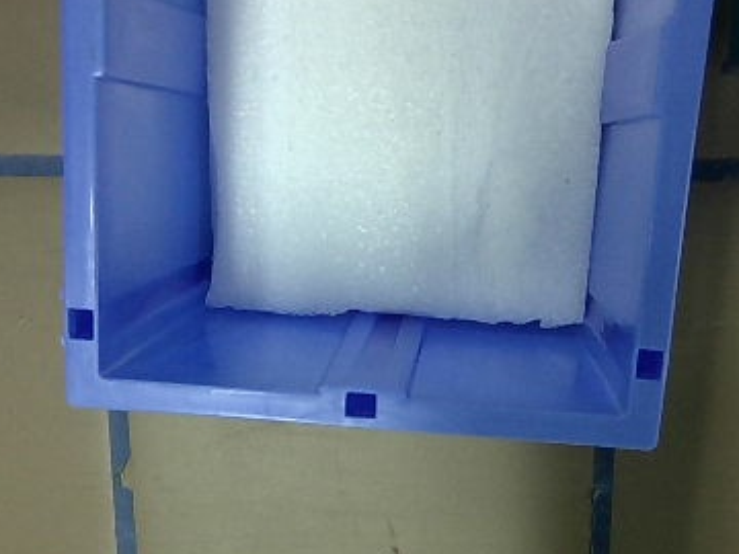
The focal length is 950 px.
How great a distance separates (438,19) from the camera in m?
0.392

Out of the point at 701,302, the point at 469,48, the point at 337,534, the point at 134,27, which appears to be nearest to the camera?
the point at 134,27

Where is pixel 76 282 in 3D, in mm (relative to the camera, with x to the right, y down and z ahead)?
(-96, 2, 320)

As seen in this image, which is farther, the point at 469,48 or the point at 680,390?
the point at 680,390

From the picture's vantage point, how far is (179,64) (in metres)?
0.378

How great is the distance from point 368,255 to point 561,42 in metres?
0.118

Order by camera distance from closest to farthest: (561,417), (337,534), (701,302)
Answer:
(561,417), (701,302), (337,534)

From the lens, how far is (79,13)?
0.305m

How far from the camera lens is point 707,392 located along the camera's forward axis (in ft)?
1.459

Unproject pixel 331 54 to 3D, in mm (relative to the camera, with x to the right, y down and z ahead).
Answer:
(-15, -90, 398)

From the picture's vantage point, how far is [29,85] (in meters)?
0.450

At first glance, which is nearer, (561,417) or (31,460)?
(561,417)

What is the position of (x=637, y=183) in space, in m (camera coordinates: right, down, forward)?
(0.093, -0.032, 0.328)

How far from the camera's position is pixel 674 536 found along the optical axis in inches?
17.97

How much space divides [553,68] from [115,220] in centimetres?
18.3

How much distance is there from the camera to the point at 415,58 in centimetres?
39.5

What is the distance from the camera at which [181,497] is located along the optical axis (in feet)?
1.557

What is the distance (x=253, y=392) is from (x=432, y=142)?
140mm

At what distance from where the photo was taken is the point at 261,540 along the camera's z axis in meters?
0.475

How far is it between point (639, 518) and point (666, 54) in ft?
0.816

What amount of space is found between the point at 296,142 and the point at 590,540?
0.240 m

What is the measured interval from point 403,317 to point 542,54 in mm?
124

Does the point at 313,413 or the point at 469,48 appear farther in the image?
the point at 469,48
